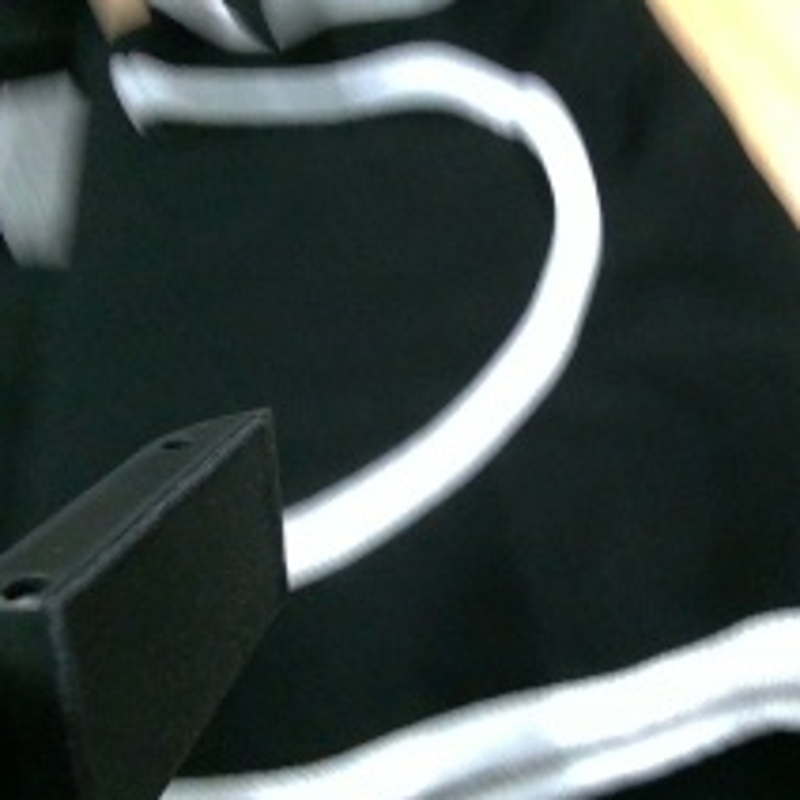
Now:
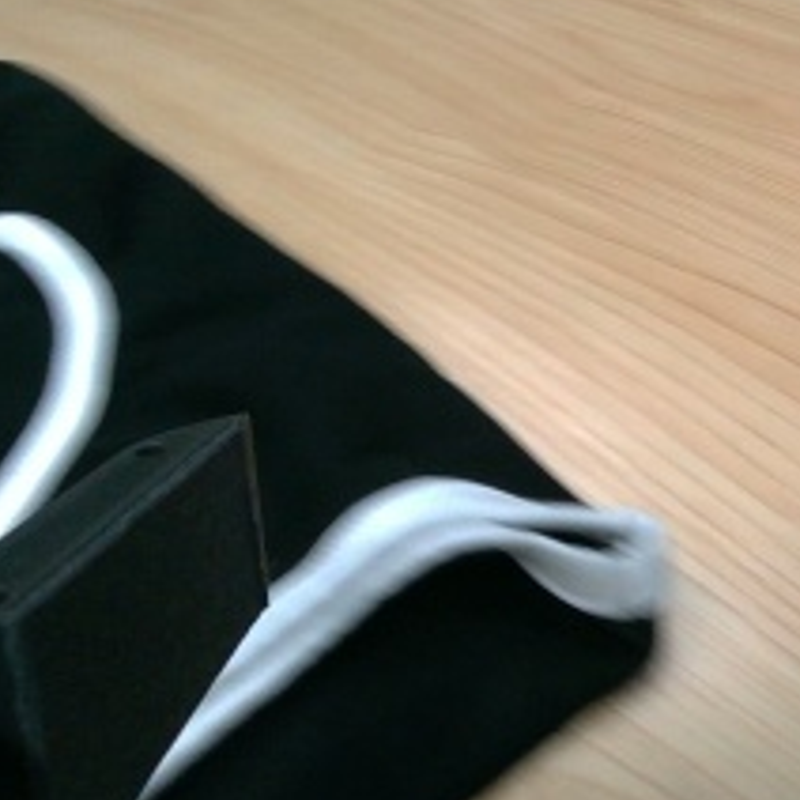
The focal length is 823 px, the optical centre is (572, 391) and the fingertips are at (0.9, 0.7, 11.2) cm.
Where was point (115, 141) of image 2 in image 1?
[656, 25]
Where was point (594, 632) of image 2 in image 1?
out of view
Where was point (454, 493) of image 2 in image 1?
out of view
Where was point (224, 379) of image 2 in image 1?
[694, 364]
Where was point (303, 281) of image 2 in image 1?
out of view
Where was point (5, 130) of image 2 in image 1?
out of view
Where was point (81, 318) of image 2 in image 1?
[575, 238]
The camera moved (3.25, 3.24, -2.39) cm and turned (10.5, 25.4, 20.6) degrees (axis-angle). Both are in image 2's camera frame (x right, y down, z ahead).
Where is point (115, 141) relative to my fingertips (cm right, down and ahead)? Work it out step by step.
Match in image 1: (656, 25)
Lens distortion: small
Corrected for the turn = (656, 25) rotated by (-10.5, -25.4, -20.6) degrees = (178, 231)
Parallax in y = 231 - 141 = 90 px
Pixels from centre = 231 - 391 = -160 px
Depth = (focal length * move down - pixels from centre * move ahead) / parallax = (823 * 3.24 - (-160) * (-2.39)) / 90 = (2666.52 - 382.4) / 90 = 2284.12 / 90 = 25.4 cm
Right of the camera = (x - centre x) * depth / focal length = (115 - 572) * 25.4 / 823 = -14.1 cm
Down from the camera = (y - centre y) * depth / focal length = (141 - 391) * 25.4 / 823 = -7.7 cm
From the fingertips = (right, down, depth) - fingertips = (-14.1, -7.7, 25.4) - (0.9, 0.7, 11.2) = (-15.0, -8.4, 14.2) cm
Would closing now pinch that exact spot? no
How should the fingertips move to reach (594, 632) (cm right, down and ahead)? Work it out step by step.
Match in image 1: out of view, so can't triangulate
Estimated depth: about 14.4 cm
Right of the camera = (x - centre x) * depth / focal length = (594 - 572) * 14.4 / 823 = 0.4 cm
Down from the camera = (y - centre y) * depth / focal length = (632 - 391) * 14.4 / 823 = 4.2 cm
From the fingertips = (right, down, depth) - fingertips = (0.4, 4.2, 14.4) - (0.9, 0.7, 11.2) = (-0.5, 3.5, 3.2) cm
Would closing now pinch that exact spot? no
